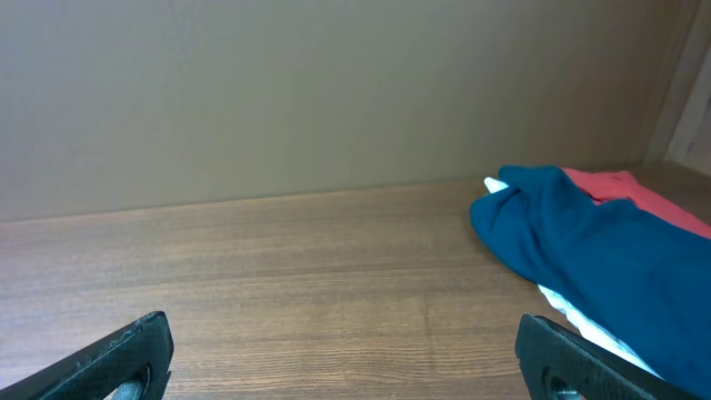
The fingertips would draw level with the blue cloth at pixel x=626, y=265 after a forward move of 7.6 inches.
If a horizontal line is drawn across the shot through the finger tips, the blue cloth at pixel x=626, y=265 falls above it.
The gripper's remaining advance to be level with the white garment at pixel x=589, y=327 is 6.5 inches.
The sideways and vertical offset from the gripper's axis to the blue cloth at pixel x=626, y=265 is 9.5 inches to the right and 4.5 inches down.
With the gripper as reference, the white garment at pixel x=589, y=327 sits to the right.
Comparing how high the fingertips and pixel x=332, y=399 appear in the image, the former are higher.
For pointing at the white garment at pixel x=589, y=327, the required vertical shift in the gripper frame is down.
